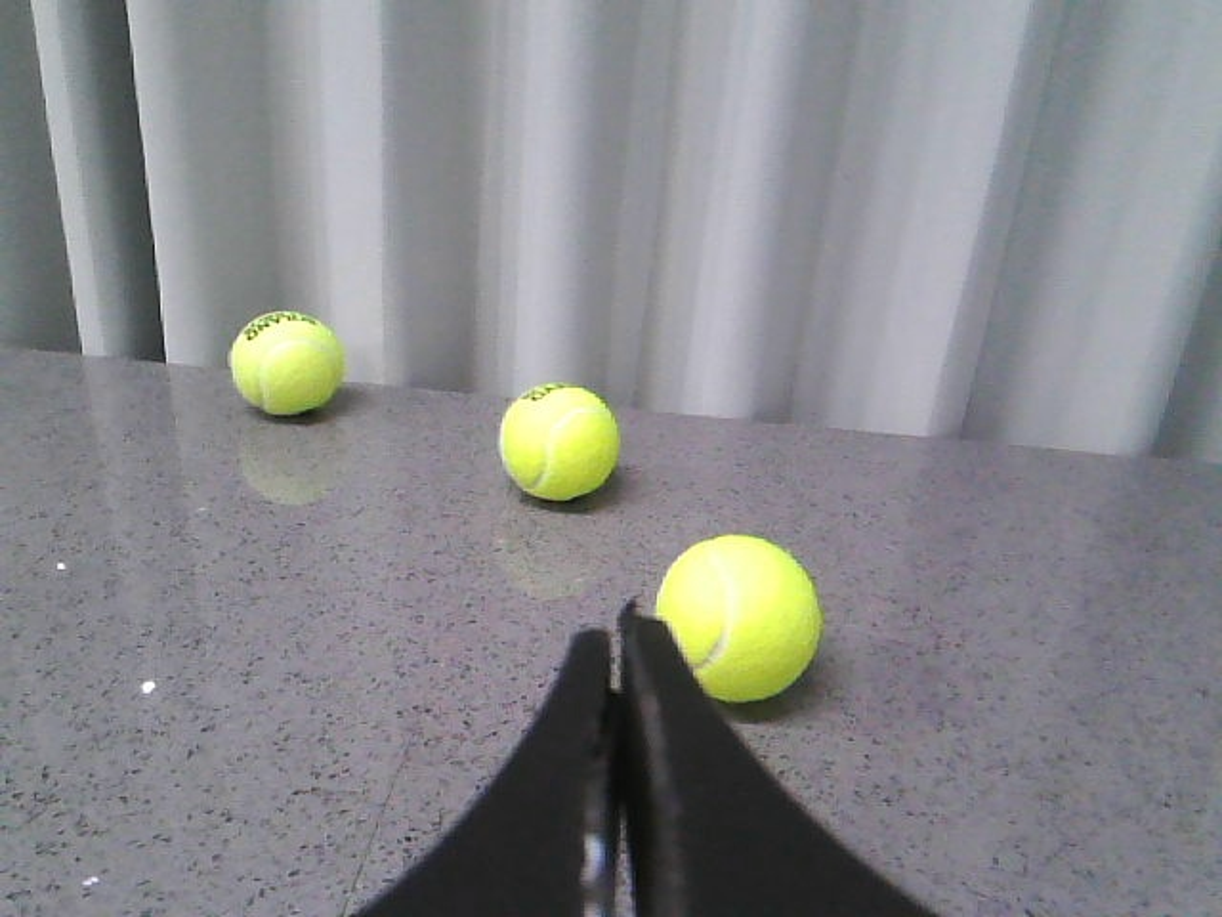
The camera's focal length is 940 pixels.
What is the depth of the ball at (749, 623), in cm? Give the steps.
True span ~ 6.5 cm
Edge pixels: (700, 543), (788, 684)
Span in pixels = sqrt((788 - 700)**2 + (684 - 543)**2) = 166 px
Distance from the camera = focal length * true span / span in pixels = 940 * 6.5 / 166 = 36.8 cm
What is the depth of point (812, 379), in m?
0.700
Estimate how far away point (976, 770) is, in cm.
36.5
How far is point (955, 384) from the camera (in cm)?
67.6
